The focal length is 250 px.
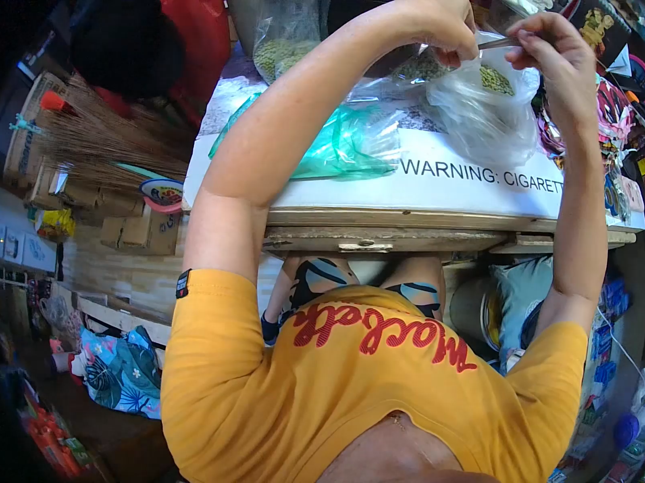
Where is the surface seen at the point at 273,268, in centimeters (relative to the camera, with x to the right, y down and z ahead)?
(-21.1, 11.6, 104.7)

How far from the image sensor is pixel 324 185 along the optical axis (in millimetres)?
273

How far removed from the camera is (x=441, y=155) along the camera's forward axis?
0.884 feet

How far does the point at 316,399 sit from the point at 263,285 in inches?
35.40

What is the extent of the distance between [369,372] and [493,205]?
0.806ft

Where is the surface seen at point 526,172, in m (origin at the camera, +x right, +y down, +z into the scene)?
(0.291, -0.102, 0.256)

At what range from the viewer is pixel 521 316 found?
1.511 feet

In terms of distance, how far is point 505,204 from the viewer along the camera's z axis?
25.2 centimetres

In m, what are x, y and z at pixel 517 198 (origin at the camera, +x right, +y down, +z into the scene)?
(0.257, -0.058, 0.250)

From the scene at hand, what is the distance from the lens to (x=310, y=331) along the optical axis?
0.254 m

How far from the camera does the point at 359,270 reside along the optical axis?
1018 millimetres

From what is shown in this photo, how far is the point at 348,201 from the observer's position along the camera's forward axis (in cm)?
27.1

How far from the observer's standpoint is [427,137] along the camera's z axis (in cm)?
27.5

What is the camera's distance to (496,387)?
168mm
